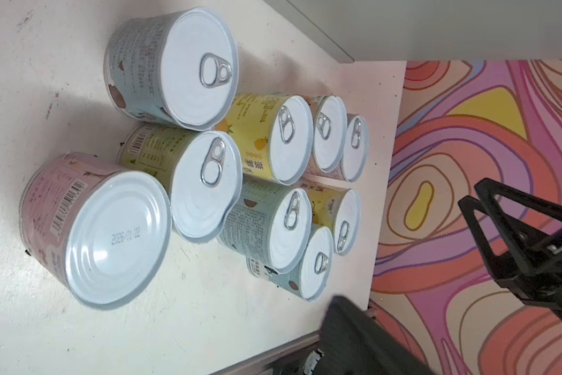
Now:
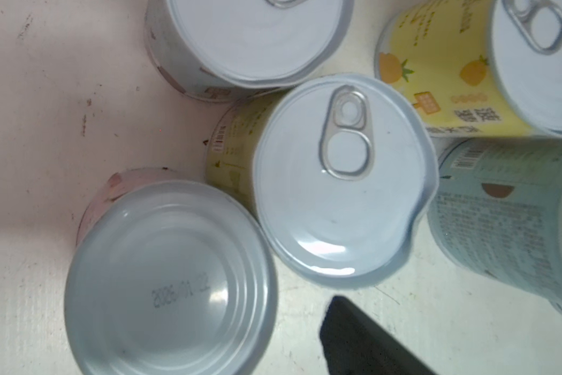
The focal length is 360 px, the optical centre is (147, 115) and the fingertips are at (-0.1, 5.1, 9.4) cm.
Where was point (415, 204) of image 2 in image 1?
[228, 205]
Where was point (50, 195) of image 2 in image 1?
[10, 158]
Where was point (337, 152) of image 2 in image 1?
[208, 172]
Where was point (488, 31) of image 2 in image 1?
[271, 127]
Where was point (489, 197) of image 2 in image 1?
[245, 206]
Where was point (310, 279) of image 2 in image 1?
[182, 237]
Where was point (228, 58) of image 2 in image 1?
[177, 107]
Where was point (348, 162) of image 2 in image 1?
[210, 178]
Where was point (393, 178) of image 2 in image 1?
[224, 190]
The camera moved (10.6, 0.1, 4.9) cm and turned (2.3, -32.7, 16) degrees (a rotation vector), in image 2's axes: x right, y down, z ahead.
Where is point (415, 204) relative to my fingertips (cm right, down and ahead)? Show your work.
Match in image 1: (228, 205)
Lens distortion: small
Without the rotation = (228, 205) rotated by (-2.3, 32.7, -16) degrees = (552, 187)
Shift in x = 552 - 415 = 137 px
Pixels from centre = 552 - 147 = 405 px
Depth = (focal length × move right - pixels from centre × move ahead) / shift = (360 × 10.6 - 405 × 4.9) / 137 = (3816 - 1984.5) / 137 = 1831.5 / 137 = 13.4 cm
Right of the camera ≈ 10.0 cm
Down from the camera ≈ 3.1 cm
Offset = (right, down, depth) - fingertips = (10.0, 3.1, 13.4) - (-0.1, 5.1, 9.4) = (10.1, -2.0, 4.0) cm
Between the fingers? no
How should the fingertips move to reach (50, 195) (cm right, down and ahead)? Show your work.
Match in image 1: (10, 158)
Lens distortion: small
Without the rotation = (10, 158) rotated by (-2.3, 32.7, -16) degrees = (239, 178)
Shift in x = 239 - 50 = 189 px
Pixels from centre = 239 - 147 = 92 px
Depth = (focal length × move right - pixels from centre × move ahead) / shift = (360 × 10.6 - 92 × 4.9) / 189 = (3816 - 450.8) / 189 = 3365.2 / 189 = 17.8 cm
Right of the camera ≈ -4.8 cm
Down from the camera ≈ 3.7 cm
Offset = (right, down, depth) - fingertips = (-4.8, 3.7, 17.8) - (-0.1, 5.1, 9.4) = (-4.7, -1.4, 8.4) cm
Between the fingers? no
